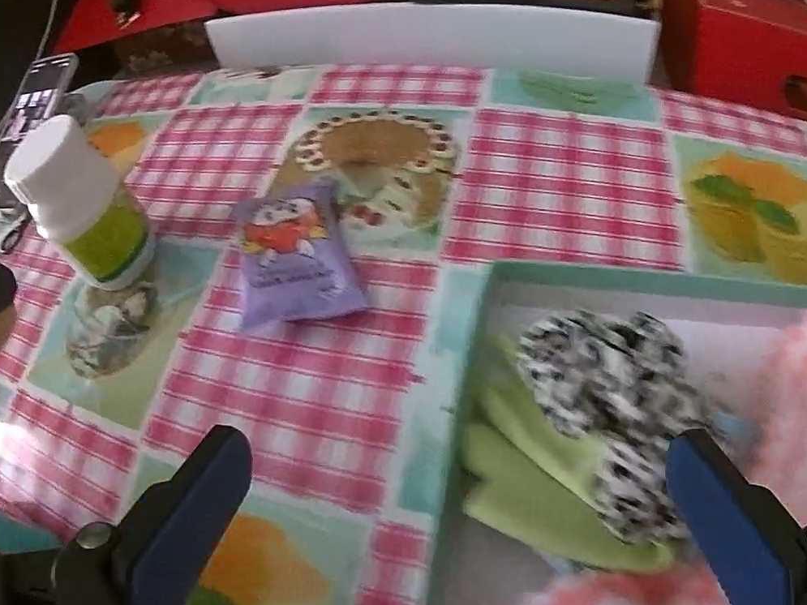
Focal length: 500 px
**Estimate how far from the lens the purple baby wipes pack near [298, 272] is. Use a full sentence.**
The estimated depth of the purple baby wipes pack near [298, 272] from the camera is 23.1 cm.

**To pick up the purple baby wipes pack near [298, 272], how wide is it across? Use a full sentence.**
Measured across, the purple baby wipes pack near [298, 272] comes to 5.3 cm.

